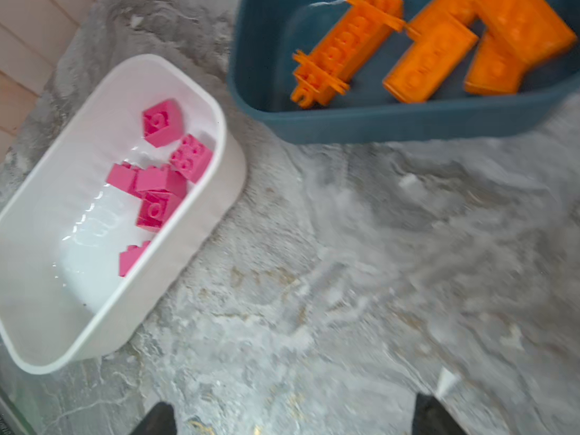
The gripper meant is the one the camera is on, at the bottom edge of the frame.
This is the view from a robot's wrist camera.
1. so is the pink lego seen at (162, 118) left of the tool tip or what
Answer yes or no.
Yes.
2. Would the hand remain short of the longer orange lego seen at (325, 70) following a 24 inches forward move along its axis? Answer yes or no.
No.
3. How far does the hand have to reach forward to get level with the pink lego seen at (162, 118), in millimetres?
288 millimetres.
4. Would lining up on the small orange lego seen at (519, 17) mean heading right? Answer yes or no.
Yes.
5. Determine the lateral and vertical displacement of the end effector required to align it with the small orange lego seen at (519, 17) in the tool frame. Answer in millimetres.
Right: 162 millimetres, then up: 93 millimetres.
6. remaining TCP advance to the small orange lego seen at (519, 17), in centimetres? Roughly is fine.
21 centimetres.
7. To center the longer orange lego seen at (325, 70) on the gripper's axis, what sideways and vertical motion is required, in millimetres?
Right: 35 millimetres, then up: 57 millimetres.
